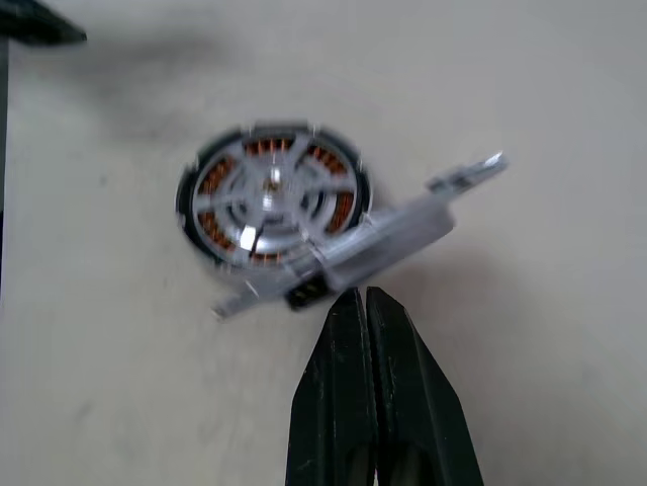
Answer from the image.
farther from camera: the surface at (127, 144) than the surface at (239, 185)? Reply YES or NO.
YES
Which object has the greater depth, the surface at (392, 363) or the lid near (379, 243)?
The lid near (379, 243)
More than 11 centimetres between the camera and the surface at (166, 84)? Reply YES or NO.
YES
